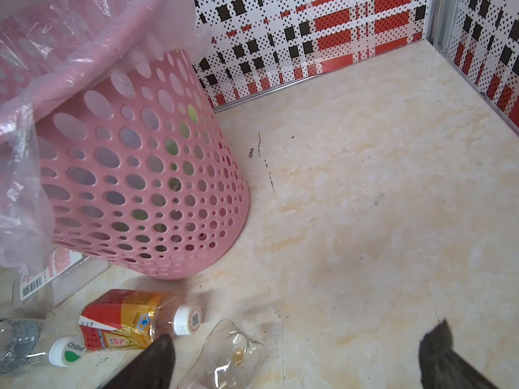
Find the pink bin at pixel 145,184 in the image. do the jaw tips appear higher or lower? lower
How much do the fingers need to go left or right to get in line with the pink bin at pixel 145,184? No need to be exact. 13 centimeters left
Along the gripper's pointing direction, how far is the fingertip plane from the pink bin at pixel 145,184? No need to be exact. about 14 centimeters
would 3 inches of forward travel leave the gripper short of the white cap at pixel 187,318 yes
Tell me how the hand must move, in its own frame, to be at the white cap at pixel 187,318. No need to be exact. 12 centimeters left, 15 centimeters down, 14 centimeters forward
